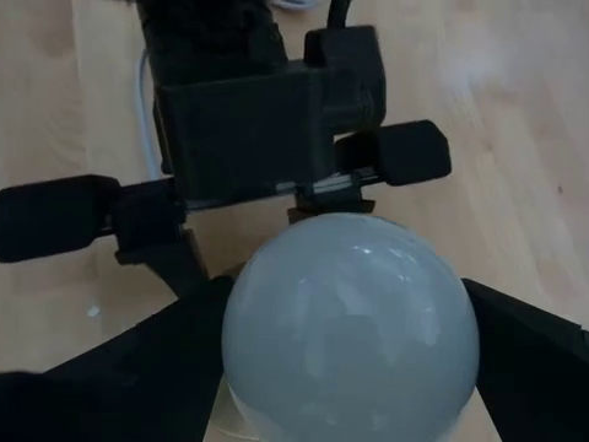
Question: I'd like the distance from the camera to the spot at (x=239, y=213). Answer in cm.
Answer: 26 cm, roughly.

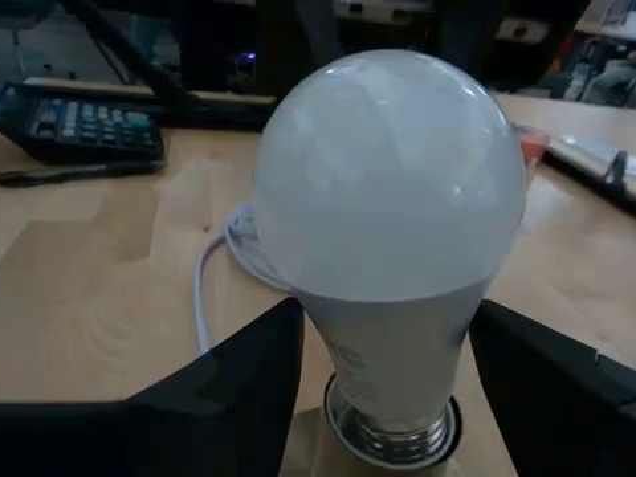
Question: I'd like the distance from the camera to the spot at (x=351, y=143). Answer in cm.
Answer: 7 cm, roughly.

